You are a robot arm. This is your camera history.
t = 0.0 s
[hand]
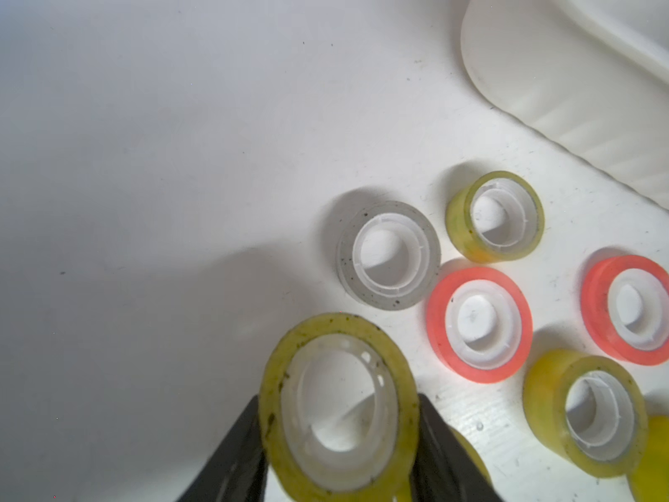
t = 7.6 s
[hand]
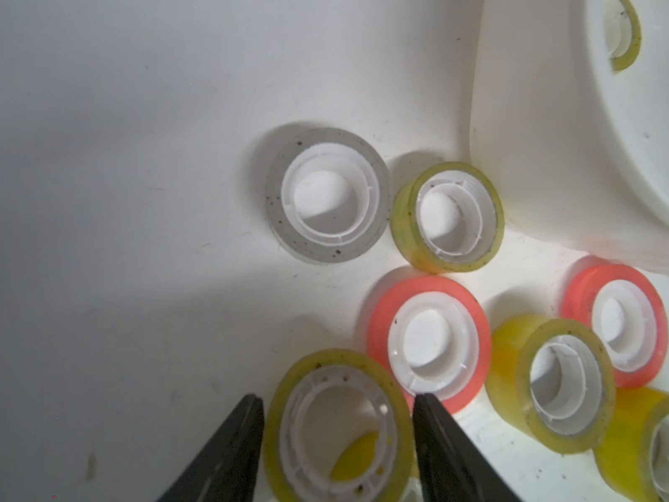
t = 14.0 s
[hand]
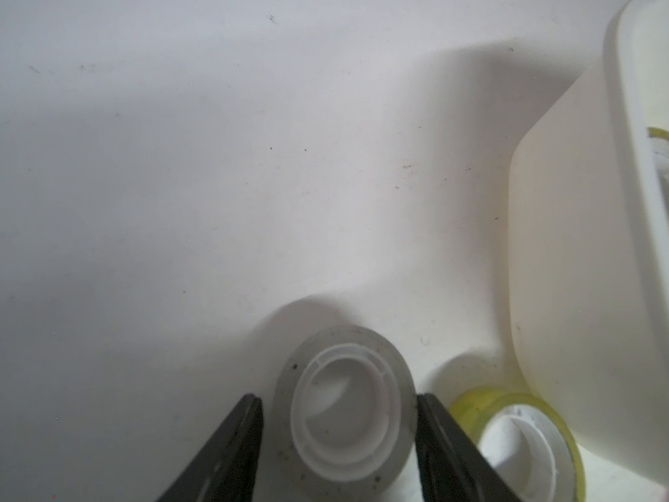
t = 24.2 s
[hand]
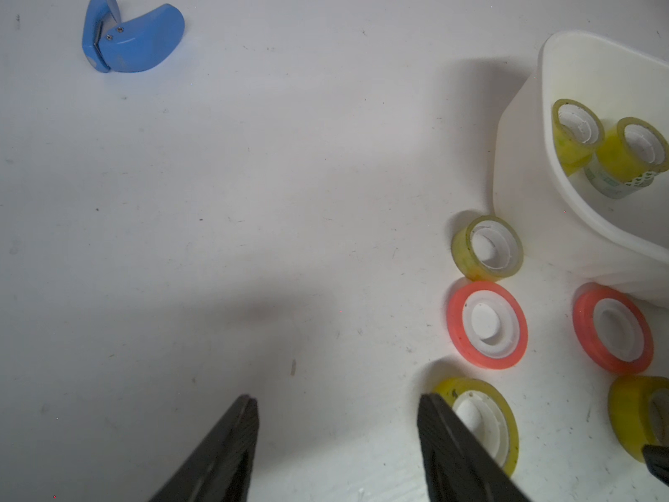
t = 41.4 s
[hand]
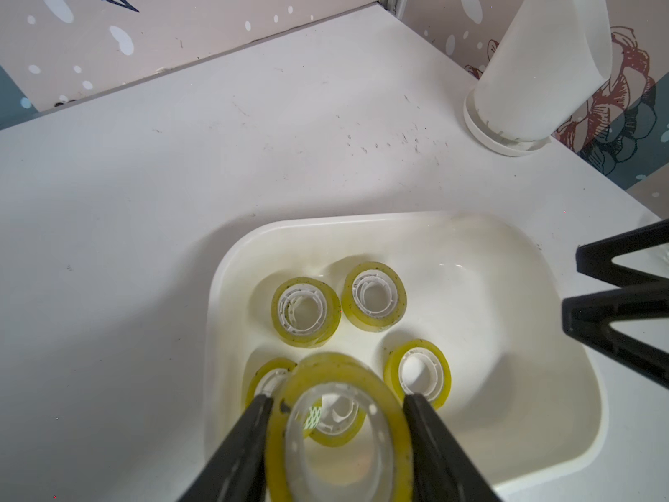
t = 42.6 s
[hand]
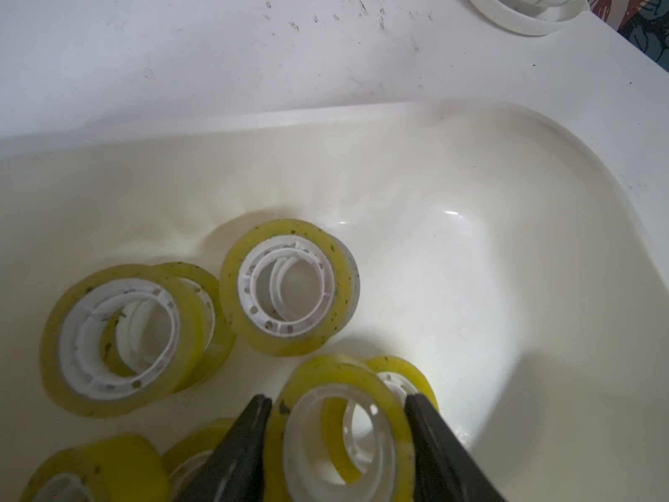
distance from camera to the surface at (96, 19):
6.9 in.
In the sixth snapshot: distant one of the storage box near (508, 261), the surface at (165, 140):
The storage box near (508, 261).
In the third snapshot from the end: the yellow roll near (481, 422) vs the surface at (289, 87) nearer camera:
The yellow roll near (481, 422).
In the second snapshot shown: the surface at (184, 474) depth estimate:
2.5 in.
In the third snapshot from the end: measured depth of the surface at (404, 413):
6.3 in.
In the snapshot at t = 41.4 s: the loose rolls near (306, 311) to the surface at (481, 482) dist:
6.4 in.
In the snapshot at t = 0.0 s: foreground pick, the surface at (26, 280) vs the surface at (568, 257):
The surface at (26, 280).
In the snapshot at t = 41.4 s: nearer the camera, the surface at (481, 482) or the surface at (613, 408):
The surface at (481, 482).
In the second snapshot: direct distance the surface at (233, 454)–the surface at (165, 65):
5.1 in.
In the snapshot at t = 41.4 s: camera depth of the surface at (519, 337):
9.4 in.
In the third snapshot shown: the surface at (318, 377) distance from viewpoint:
4.1 in.
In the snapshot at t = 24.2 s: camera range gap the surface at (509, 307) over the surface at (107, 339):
1.3 in.
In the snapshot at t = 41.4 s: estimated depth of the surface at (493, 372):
9.4 in.
